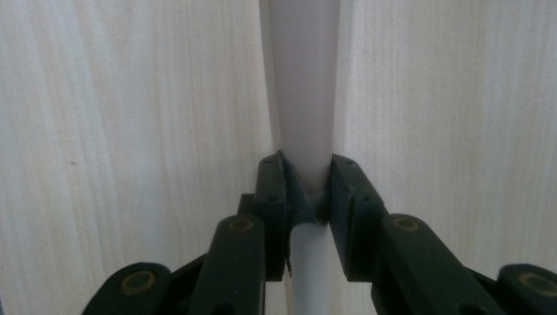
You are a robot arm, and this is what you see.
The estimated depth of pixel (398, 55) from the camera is 11.0 cm.
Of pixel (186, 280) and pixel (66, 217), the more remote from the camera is pixel (66, 217).
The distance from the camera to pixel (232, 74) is 10.8 cm.
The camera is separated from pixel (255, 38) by 10.4 cm.
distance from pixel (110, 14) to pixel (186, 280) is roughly 9.5 cm
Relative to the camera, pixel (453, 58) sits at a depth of 11.1 cm.
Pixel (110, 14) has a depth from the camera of 10.2 cm.
